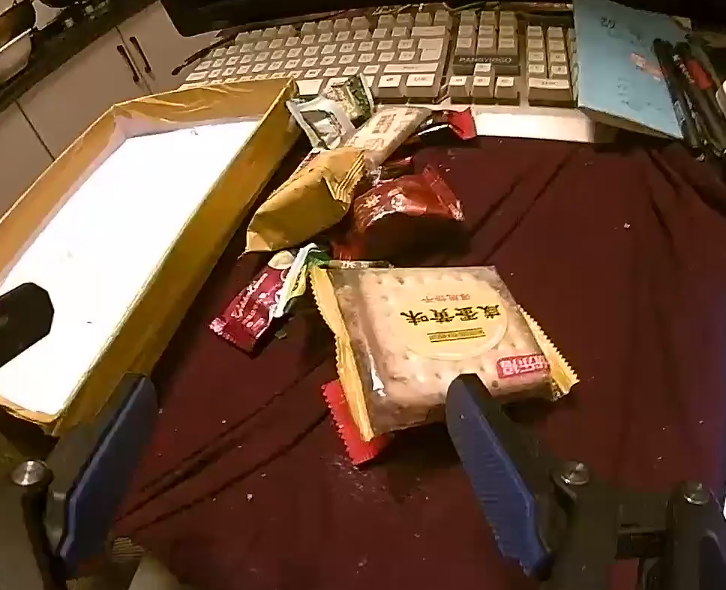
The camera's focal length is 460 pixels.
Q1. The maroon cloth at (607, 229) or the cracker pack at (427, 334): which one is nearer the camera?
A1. cracker pack

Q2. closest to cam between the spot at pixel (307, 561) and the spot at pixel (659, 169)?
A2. spot at pixel (307, 561)

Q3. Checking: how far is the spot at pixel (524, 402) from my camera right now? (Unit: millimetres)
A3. 189

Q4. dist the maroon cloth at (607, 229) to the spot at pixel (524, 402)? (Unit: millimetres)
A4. 118

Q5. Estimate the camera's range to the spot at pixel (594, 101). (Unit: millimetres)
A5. 264

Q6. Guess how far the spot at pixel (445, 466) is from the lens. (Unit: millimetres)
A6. 180

